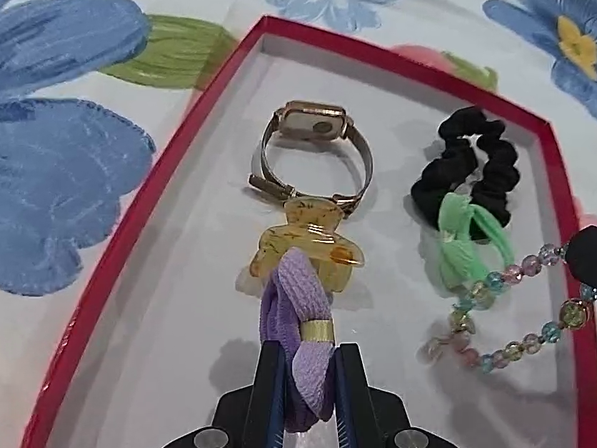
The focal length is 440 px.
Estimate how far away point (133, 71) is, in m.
0.209
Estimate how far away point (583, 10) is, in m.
0.415
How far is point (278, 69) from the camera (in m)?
0.255
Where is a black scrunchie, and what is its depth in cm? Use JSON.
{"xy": [441, 175], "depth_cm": 21.9}
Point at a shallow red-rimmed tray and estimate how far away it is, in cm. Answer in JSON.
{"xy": [176, 343], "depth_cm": 15.6}
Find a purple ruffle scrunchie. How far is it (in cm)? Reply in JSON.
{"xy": [294, 298], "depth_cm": 12.7}
